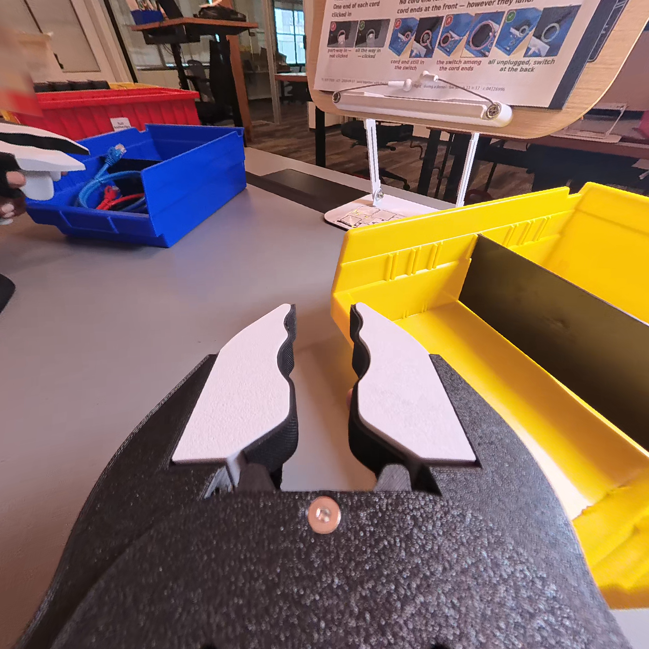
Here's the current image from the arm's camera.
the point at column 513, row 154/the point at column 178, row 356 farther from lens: The point at column 513, row 154
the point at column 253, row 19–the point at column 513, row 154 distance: 5752 mm
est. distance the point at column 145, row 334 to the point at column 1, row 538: 160 mm
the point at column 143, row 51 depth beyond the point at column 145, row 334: 4393 mm
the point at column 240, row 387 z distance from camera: 81 mm
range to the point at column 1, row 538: 154 mm
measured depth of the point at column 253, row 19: 4551 mm
